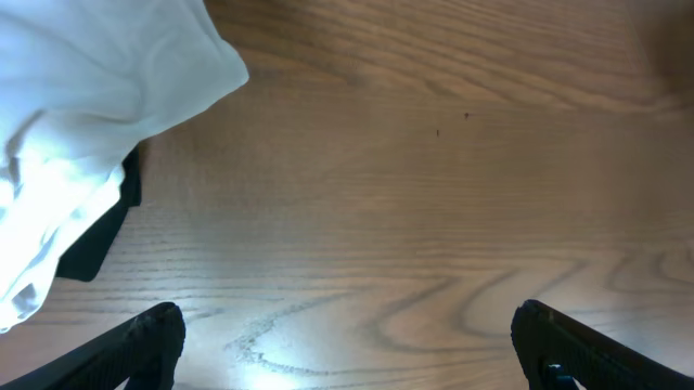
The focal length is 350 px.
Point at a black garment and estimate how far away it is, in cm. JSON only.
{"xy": [101, 232], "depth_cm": 21.0}
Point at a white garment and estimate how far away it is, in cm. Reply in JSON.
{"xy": [88, 108], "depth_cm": 12.1}
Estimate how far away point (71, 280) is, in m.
0.236
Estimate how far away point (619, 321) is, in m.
0.458
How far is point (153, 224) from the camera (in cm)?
25.3
